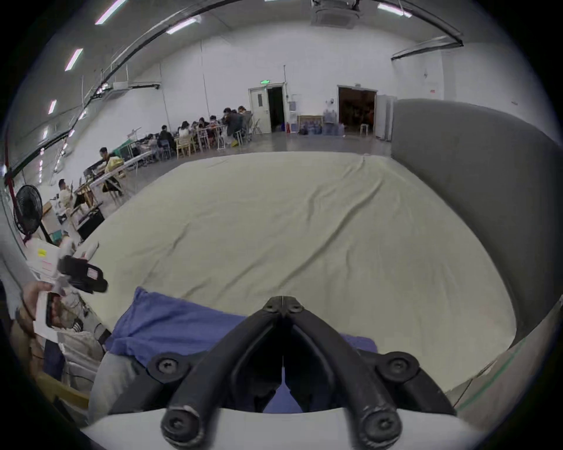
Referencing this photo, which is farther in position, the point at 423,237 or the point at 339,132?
the point at 339,132

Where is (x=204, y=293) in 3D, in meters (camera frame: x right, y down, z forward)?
(-0.169, 0.153, 0.324)

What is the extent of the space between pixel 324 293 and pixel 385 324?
13.9 cm

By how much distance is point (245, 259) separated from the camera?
400 millimetres

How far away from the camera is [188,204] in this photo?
2.205 ft

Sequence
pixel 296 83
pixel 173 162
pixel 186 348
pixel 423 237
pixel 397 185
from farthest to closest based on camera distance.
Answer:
pixel 296 83 → pixel 173 162 → pixel 397 185 → pixel 423 237 → pixel 186 348

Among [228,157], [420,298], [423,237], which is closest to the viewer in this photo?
[420,298]

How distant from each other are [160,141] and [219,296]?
20.902 feet

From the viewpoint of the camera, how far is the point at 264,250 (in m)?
0.421

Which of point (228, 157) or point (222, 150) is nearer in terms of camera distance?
point (228, 157)

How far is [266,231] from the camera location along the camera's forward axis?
1.586ft

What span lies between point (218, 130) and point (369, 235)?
5460mm

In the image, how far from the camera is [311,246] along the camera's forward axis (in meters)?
0.420

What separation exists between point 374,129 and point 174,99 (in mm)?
9110

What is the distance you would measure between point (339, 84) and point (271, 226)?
7.232m

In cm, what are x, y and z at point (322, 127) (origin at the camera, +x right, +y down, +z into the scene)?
(152.0, -358.9, 529.6)

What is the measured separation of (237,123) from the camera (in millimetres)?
4092

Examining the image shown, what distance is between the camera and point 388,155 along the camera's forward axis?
3.361 meters

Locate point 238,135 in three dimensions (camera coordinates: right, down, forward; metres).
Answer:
(-1.263, -2.664, 4.391)

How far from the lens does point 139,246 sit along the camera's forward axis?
0.461 m

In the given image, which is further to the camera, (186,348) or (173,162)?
(173,162)

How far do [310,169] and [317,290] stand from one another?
2.368 ft

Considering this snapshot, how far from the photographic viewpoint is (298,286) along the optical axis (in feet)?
1.085
